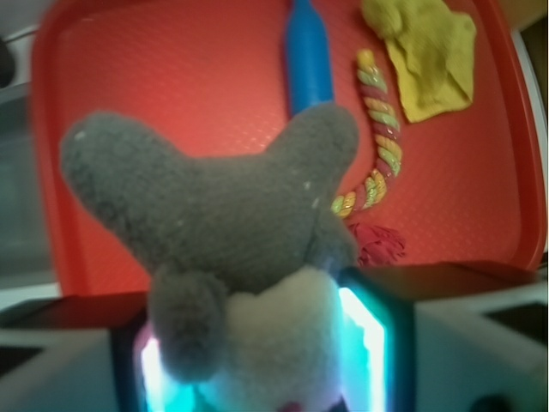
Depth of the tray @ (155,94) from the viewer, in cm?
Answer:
21.8 cm
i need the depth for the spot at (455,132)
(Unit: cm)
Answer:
22.2 cm
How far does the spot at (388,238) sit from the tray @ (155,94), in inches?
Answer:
8.0 in
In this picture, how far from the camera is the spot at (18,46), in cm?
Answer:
21.9 cm
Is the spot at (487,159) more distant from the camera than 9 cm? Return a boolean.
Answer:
true
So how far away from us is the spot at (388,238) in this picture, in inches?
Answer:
7.4 in
